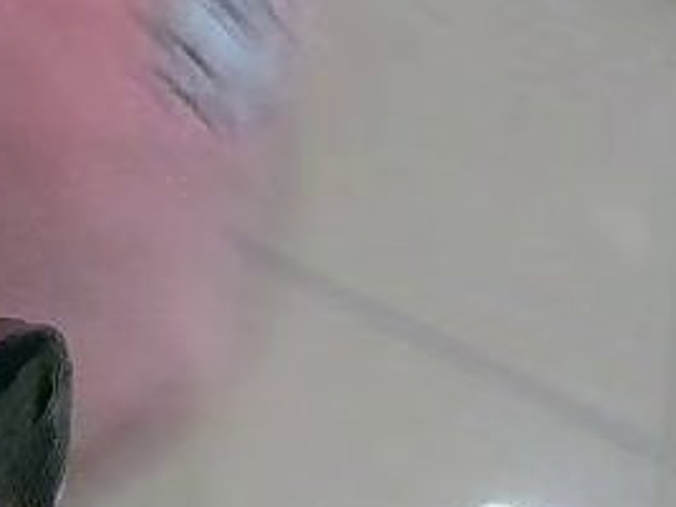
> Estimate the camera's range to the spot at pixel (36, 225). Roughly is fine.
around 40 cm
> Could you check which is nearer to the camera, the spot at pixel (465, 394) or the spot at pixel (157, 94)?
the spot at pixel (157, 94)
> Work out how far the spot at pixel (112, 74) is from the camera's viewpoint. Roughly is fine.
around 38 cm
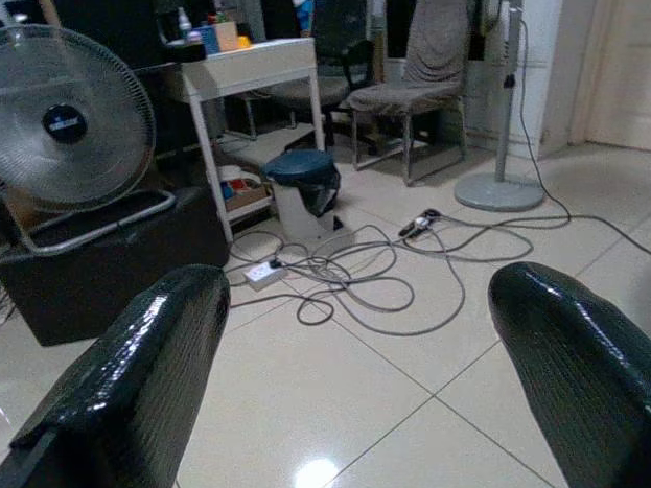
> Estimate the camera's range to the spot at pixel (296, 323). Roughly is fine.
around 126 cm
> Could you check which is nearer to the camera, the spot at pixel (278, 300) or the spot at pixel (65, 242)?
the spot at pixel (65, 242)
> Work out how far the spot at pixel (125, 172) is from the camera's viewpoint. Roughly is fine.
around 122 cm
